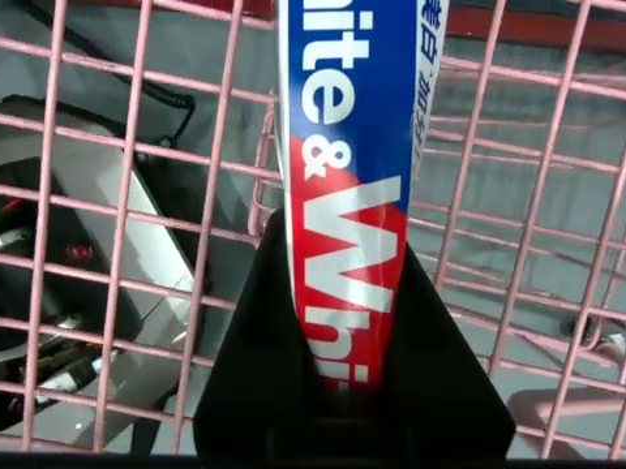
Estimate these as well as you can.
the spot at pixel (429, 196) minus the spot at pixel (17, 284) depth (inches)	6
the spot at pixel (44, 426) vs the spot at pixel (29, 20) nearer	spot at pixel (44, 426)
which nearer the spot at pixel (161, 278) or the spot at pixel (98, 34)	spot at pixel (161, 278)
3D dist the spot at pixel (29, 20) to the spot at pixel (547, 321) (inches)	39
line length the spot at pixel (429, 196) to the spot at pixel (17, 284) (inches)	25
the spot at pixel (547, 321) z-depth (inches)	28
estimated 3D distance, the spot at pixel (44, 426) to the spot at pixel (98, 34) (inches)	24
